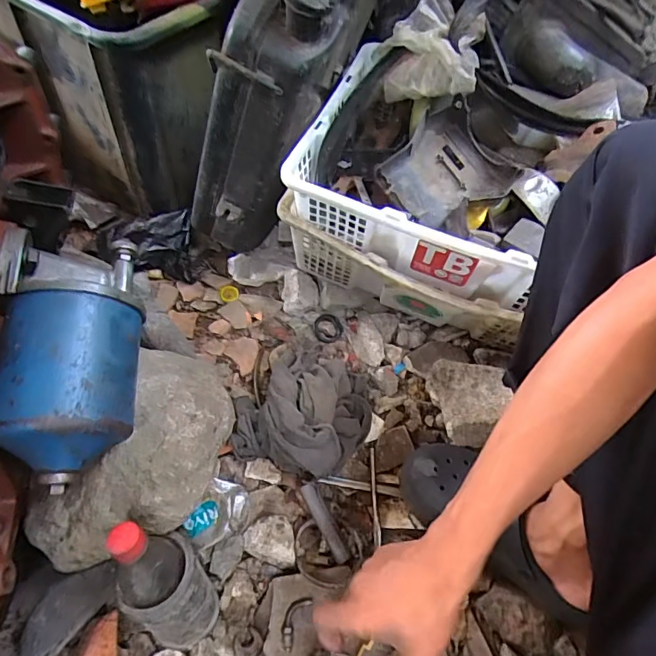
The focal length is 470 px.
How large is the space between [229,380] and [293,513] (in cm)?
23.1

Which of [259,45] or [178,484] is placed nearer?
[178,484]

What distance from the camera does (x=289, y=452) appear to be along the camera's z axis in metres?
0.593

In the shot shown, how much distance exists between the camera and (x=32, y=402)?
13.64 inches

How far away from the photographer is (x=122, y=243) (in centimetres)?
45.1

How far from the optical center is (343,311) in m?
0.811

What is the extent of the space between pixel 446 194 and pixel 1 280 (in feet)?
1.824

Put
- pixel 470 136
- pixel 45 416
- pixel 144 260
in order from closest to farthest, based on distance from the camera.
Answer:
1. pixel 45 416
2. pixel 470 136
3. pixel 144 260

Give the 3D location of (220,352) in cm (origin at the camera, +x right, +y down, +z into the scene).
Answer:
(-17.8, 4.1, 76.9)

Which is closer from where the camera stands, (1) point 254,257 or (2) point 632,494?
(2) point 632,494

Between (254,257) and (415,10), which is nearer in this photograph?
(415,10)

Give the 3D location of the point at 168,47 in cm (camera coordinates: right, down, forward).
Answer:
(-21.0, -37.1, 61.7)

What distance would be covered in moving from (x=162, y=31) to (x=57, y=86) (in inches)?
9.26

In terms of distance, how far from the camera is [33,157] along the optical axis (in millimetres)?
523

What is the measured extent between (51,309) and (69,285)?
24 millimetres

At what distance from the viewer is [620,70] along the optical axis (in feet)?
2.291

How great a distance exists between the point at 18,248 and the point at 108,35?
33.9 cm

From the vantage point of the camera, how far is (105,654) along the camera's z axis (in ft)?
1.573

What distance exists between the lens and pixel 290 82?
1.793 feet

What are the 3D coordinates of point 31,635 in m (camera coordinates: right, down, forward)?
(-0.288, 0.299, 0.454)

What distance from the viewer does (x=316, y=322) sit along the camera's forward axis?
0.798 metres

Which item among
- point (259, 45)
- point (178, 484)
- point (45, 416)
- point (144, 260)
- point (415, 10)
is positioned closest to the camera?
point (45, 416)

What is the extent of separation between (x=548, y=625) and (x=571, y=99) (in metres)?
0.706
